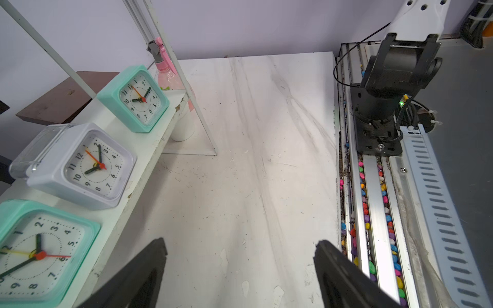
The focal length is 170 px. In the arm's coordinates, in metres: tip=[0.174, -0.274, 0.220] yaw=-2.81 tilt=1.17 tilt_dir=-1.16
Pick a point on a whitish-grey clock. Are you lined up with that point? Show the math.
Whitish-grey clock: at (85, 165)
Spot straight below the gripper: (272, 284)
Offset right in the image ≈ -0.145 m
Offset up in the image ≈ 0.072 m
Image right, in the arm's axes = (cos(yaw), sin(yaw)) = (cos(-2.81), sin(-2.81)) = (-0.946, -0.326)
Image up, in the arm's axes = (-sin(yaw), cos(yaw)) = (0.326, -0.946)
Move = offset right * image right + offset up * image up = -0.145 * (-0.946, -0.326) + 0.072 * (0.326, -0.946) = (0.161, -0.021) m
Goal = tip + move = (0.174, -0.274) + (0.161, -0.021) = (0.335, -0.295) m
Length of the move = sqrt(0.161^2 + (-0.021)^2) = 0.162 m
Lined up (within 0.02 m)? 0.162 >= 0.02, so no
